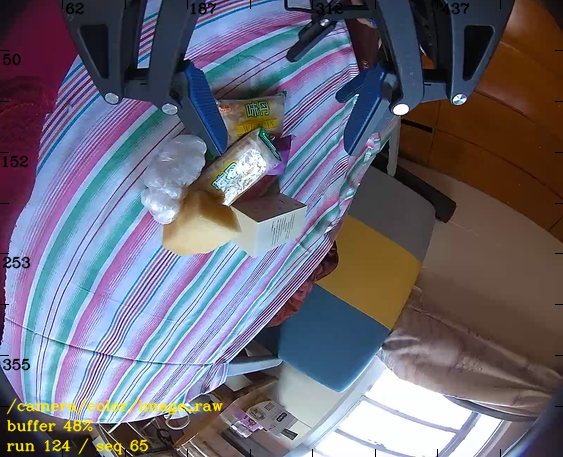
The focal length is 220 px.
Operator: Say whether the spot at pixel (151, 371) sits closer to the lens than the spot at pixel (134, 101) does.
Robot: Nope.
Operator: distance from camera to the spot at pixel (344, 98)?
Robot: Somewhere near 21.1 centimeters.
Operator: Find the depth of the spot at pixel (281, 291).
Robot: About 45.6 centimeters from the camera.
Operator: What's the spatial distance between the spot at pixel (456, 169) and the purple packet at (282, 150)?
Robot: My estimate is 167.1 centimeters.
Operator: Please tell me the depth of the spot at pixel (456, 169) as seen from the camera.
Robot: 124.8 centimeters from the camera.
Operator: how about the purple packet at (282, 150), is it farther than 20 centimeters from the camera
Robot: Yep.
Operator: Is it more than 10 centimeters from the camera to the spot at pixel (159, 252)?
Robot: Yep.
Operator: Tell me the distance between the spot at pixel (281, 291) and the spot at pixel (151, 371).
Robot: It's about 32.2 centimeters.
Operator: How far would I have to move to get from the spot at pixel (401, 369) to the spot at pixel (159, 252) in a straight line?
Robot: Around 110.6 centimeters.
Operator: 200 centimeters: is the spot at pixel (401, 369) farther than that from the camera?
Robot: Nope.
